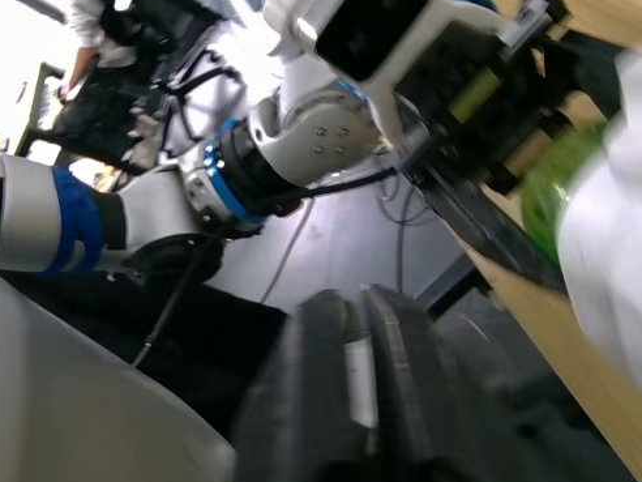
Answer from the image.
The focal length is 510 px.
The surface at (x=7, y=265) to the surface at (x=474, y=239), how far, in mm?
247mm.
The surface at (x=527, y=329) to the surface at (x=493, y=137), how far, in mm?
195mm.
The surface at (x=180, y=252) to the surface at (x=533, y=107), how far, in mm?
218mm.
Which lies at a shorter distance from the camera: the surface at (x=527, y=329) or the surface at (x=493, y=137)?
The surface at (x=493, y=137).
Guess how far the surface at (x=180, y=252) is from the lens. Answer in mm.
317mm.
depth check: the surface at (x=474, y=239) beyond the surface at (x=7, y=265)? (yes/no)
No.
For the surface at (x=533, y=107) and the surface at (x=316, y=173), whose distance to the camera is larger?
The surface at (x=316, y=173).
